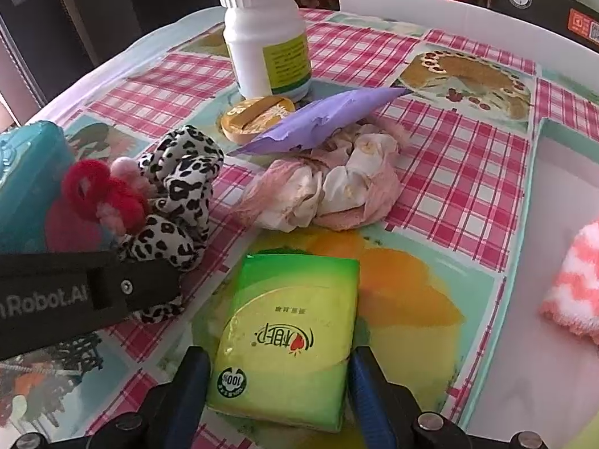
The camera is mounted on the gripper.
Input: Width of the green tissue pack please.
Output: Roughly 46 mm.
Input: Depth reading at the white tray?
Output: Roughly 158 mm.
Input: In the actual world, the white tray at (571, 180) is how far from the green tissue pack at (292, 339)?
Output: Roughly 202 mm.
